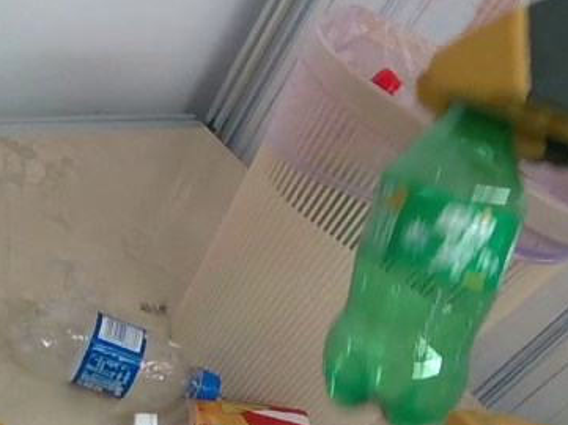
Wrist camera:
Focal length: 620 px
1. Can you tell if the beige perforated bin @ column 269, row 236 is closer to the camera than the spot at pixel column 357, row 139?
nope
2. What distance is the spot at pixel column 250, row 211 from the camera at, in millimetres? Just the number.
458
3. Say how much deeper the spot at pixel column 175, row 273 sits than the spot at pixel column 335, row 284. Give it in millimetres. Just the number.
190
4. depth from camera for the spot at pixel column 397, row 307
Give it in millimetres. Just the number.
258
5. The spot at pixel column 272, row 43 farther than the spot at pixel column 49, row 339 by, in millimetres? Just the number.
434
